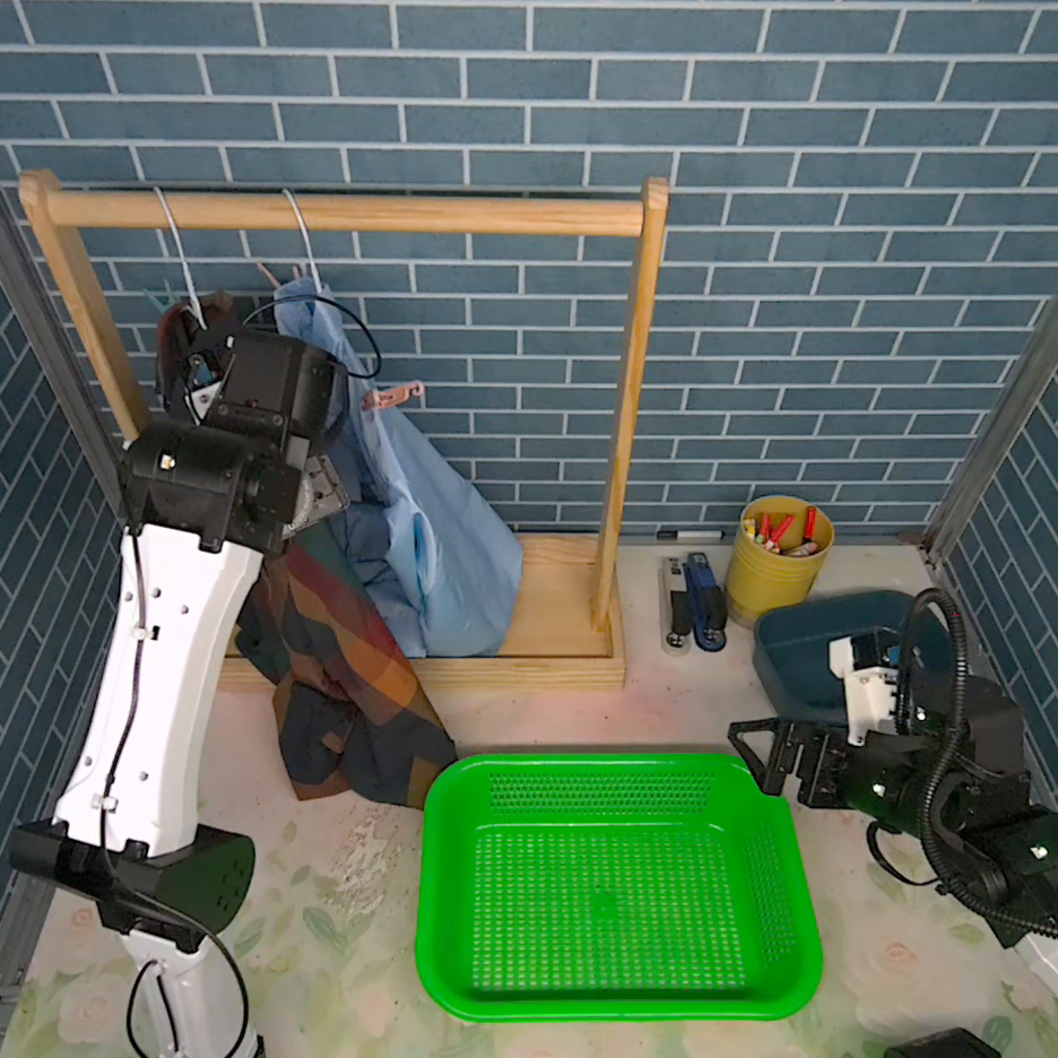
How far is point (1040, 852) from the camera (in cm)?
51.7
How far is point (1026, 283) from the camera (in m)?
0.962
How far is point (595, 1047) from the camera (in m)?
0.804
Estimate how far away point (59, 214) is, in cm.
70.6
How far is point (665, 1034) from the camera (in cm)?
81.3
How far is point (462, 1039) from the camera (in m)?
0.807
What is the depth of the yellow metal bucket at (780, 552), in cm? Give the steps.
Actual size ≈ 16.2 cm
Opposite edges: (769, 611), (791, 492)
Size in pixels = √((791 − 769)² + (611 − 492)²) = 121 px
Focal length ≈ 830 px
Distance from the camera = focal length × actual size / size in pixels = 830 × 16.2 / 121 = 111.1 cm
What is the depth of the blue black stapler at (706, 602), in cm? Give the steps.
Actual size ≈ 14.9 cm
Opposite edges: (699, 551), (714, 654)
Size in pixels = √((714 − 699)² + (654 − 551)²) = 104 px
Distance from the camera = focal length × actual size / size in pixels = 830 × 14.9 / 104 = 118.9 cm
